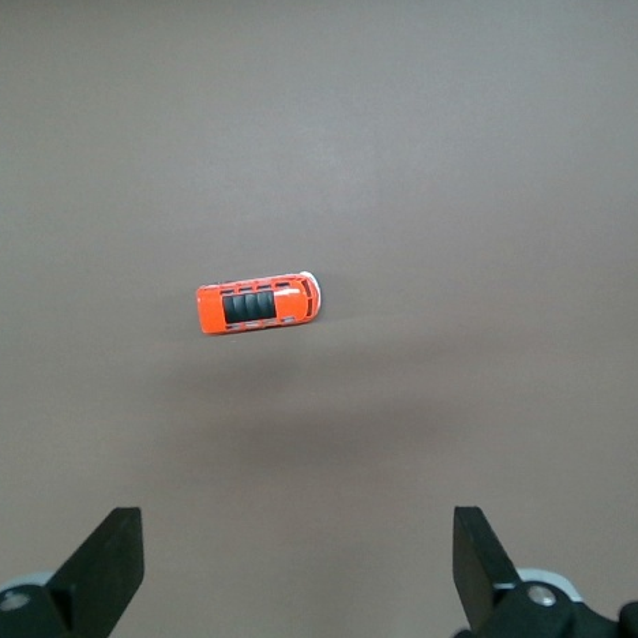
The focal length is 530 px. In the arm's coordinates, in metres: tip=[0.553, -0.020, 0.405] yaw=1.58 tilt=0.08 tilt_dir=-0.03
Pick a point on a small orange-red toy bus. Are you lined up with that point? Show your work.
Small orange-red toy bus: at (281, 300)
Where the gripper would land: (324, 311)
Gap right in the image ≈ -0.040 m
Gap up in the image ≈ 0.019 m
Image right, in the arm's axes = (cos(yaw), sin(yaw)) = (cos(1.58), sin(1.58)) = (-0.009, 1.000)
Image up, in the arm's axes = (-sin(yaw), cos(yaw)) = (-1.000, -0.009)
Move = gap right × image right + gap up × image up = -0.040 × (-0.009, 1.000) + 0.019 × (-1.000, -0.009) = (-0.019, -0.040) m
Target = tip + move = (0.553, -0.020) + (-0.019, -0.040) = (0.534, -0.060) m
Distance to move = √((-0.019)² + (-0.040)²) = 0.044 m
Lined up (within 0.02 m)? 0.044 ≥ 0.02, so no
